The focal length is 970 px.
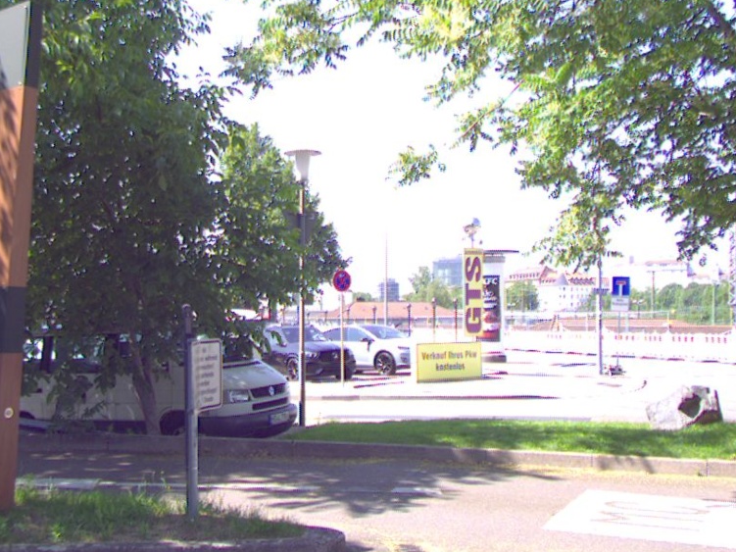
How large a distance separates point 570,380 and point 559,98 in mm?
17166

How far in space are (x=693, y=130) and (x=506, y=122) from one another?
2839mm

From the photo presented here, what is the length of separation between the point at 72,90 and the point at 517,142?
8.39m

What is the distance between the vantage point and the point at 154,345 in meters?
10.6

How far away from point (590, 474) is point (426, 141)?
6977 mm

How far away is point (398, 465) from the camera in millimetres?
9549

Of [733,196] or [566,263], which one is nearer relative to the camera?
[733,196]

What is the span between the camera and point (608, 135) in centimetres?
1456

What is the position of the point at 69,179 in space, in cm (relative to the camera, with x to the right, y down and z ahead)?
(-353, -110, 1115)

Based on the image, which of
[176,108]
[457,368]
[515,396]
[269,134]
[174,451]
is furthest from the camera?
[269,134]

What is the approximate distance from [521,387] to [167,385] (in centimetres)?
1579

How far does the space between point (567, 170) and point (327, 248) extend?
6411cm

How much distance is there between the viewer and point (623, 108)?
12.3m

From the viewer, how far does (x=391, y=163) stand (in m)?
14.9

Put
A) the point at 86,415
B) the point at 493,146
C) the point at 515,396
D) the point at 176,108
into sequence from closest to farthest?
the point at 176,108 < the point at 86,415 < the point at 493,146 < the point at 515,396

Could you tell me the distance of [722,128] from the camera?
1257 centimetres

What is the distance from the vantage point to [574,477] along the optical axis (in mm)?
9100

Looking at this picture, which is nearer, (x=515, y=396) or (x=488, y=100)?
(x=488, y=100)

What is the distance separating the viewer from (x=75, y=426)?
35.3 ft

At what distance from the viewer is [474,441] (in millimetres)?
10303

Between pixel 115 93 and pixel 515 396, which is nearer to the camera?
pixel 115 93

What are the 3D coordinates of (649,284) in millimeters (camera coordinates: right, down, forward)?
(8399, 272, 31309)

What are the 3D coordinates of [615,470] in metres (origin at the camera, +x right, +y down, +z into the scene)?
(2.27, 1.75, 9.50)
